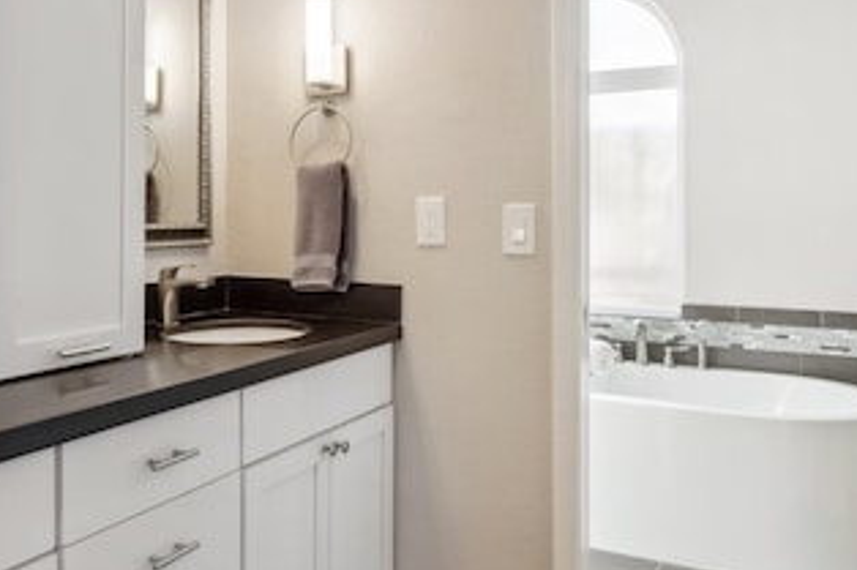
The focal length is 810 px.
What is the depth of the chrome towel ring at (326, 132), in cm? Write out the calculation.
Edge pixels: (289, 134), (356, 134)
Physical size ≈ 19.1 cm
Apparent size = 356 - 289 = 67 px
Distance = focal length · physical size / apparent size = 810 · 19.1 / 67 = 230.9 cm
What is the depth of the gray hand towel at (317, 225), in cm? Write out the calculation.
Edge pixels: (325, 162), (319, 291)
Physical size ≈ 36.2 cm
Apparent size = √((325 - 319)² + (291 - 162)²) = 129 px
Distance = focal length · physical size / apparent size = 810 · 36.2 / 129 = 227.3 cm
